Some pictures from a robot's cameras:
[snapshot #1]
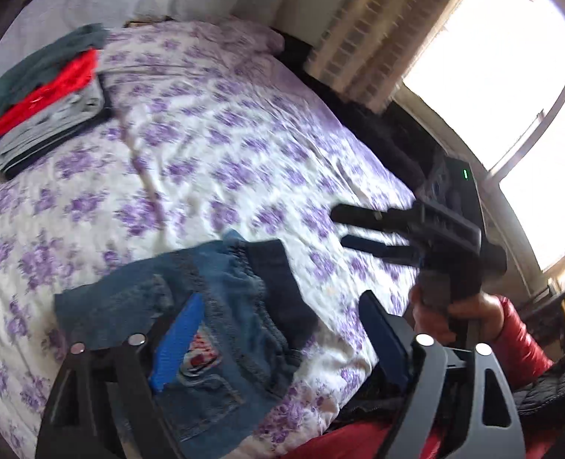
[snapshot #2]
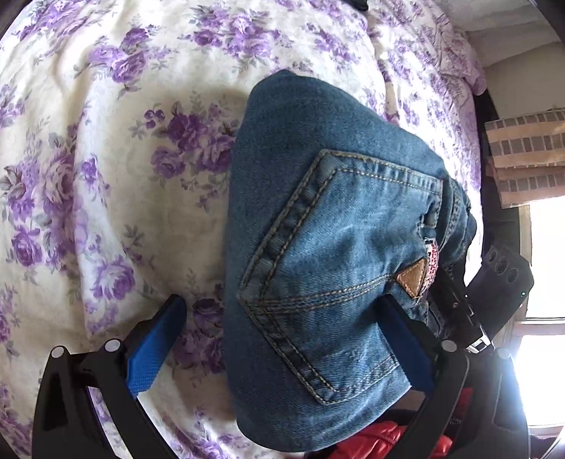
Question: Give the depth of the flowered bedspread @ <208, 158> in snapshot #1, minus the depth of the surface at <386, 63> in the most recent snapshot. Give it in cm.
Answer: 10.9

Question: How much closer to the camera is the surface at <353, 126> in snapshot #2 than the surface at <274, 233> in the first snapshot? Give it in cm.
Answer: 23.1

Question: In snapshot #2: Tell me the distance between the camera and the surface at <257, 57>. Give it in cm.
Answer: 11.9

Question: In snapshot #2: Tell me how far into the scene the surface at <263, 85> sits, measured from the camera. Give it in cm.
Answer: 8.5

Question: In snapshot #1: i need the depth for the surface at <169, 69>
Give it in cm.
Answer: 42.1

